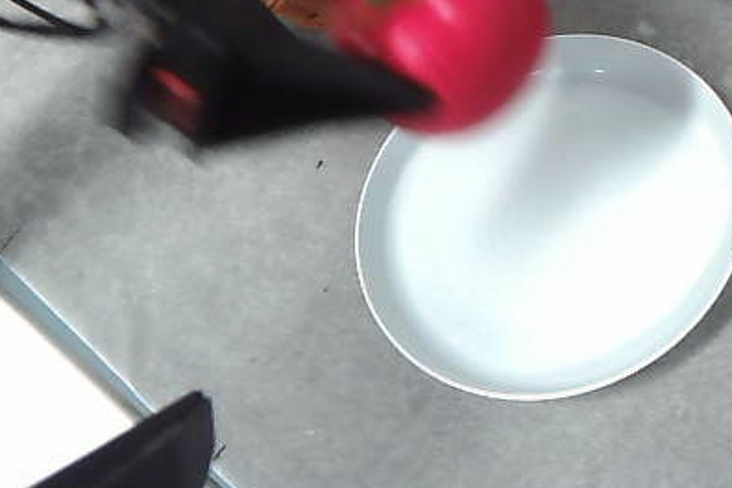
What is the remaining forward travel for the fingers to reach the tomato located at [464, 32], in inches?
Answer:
around 6.5 in
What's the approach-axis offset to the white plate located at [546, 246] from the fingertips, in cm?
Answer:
around 25.0 cm
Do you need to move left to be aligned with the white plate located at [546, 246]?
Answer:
no
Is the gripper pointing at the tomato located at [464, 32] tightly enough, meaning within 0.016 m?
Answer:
no
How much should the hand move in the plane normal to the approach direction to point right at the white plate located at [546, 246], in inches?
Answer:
1.3 in to the right / 3.2 in down
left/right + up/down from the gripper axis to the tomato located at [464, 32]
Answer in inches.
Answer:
0.2 in to the left / 1.2 in up
